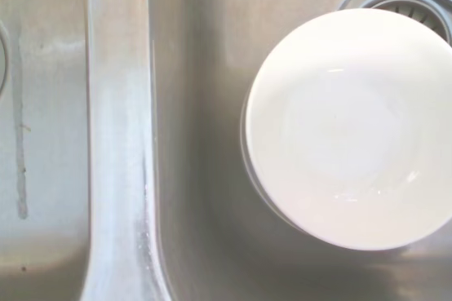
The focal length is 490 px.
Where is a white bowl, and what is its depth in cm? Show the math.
Position in the image: (365, 115)
Endpoints: (364, 9), (364, 249)
Apparent size = 249 - 9 = 240 px
Real size ≈ 15.5 cm
Distance from the camera = focal length * real size / apparent size = 490 * 15.5 / 240 = 31.6 cm
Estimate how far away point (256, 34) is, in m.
0.445
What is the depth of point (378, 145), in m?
0.339
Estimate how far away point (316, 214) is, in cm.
32.6
